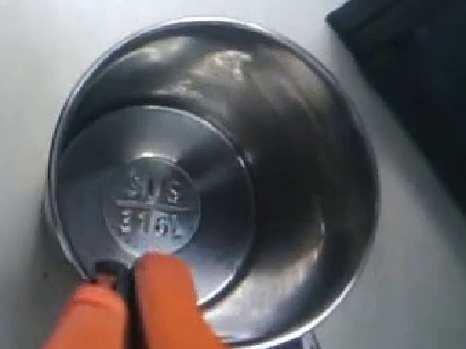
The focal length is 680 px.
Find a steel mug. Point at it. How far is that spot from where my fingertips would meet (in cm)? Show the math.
Where the fingertips would meet: at (134, 310), depth ≈ 12.0 cm
Steel mug: at (217, 180), depth ≈ 24.6 cm
Ahead = object depth - fingertip depth = 24.6 - 12.0 = 12.6 cm
Right of the fingertips ≈ 2.9 cm
Down from the fingertips ≈ -1.4 cm
Total distance = √(ahead² + right² + down²) = √(12.6² + 2.9² + (-1.4)²) = 13.0 cm
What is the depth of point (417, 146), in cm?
26.2
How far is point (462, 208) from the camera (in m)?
0.259
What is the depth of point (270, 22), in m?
0.266
